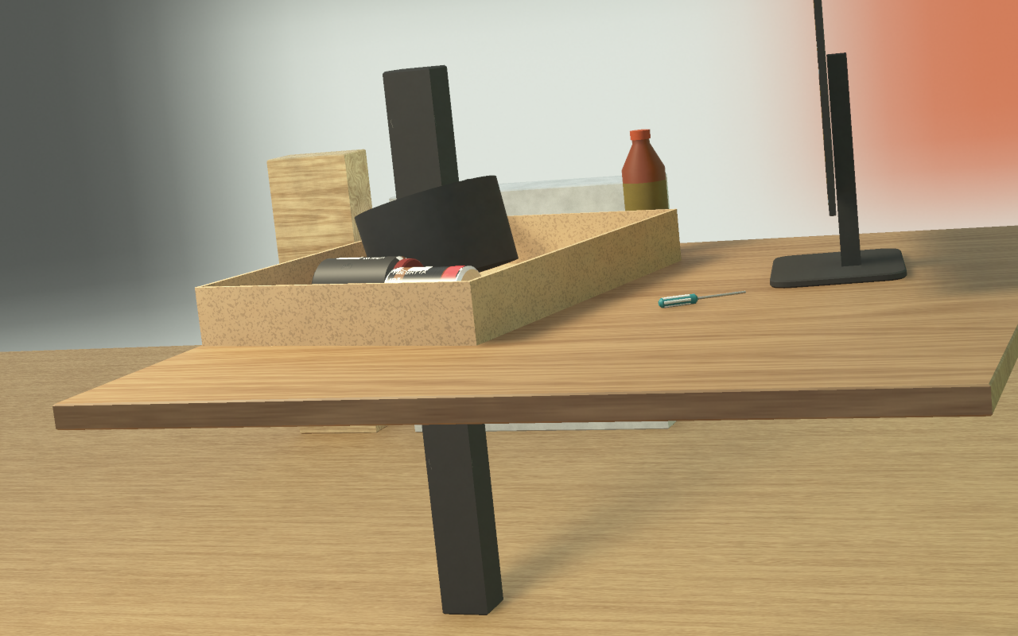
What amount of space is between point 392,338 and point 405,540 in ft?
8.250

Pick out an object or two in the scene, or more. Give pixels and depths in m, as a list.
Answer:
- pot (443, 226): 2.337 m

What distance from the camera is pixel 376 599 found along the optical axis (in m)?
4.135

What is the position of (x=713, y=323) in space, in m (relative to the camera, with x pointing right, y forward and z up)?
(0.234, 2.063, -0.007)

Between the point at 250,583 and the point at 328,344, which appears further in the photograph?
the point at 250,583

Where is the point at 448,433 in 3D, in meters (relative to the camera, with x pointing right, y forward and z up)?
(-0.131, 3.887, -0.249)

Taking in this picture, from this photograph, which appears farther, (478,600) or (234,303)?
(478,600)

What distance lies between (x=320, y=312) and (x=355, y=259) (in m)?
0.151

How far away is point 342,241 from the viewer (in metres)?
5.756

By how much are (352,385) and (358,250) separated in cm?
68.1

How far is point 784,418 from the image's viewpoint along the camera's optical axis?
1.697 metres

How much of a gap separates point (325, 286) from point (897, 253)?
76.8 cm

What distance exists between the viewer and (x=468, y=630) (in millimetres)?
3854

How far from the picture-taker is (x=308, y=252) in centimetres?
580.7

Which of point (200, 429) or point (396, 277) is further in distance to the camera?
point (200, 429)

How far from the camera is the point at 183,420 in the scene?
193.2 centimetres

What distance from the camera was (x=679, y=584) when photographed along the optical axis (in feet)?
13.173

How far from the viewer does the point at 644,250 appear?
8.156ft
